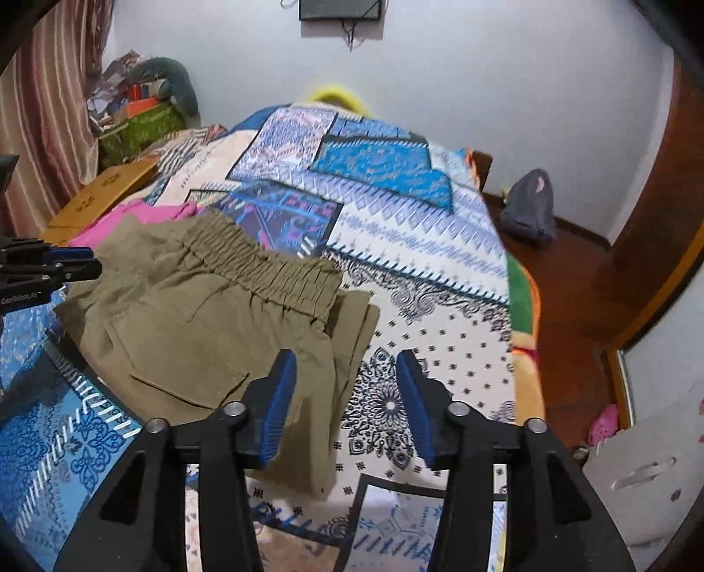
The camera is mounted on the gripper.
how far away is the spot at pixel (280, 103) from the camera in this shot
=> Approx. 1.247 m
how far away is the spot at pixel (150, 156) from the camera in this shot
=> Approx. 0.746 m
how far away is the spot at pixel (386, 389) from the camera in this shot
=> Approx. 0.221 m
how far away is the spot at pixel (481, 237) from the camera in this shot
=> Approx. 0.326 m
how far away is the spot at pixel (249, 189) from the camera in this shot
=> Approx. 0.315 m
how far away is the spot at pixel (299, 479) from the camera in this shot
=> Approx. 0.137 m
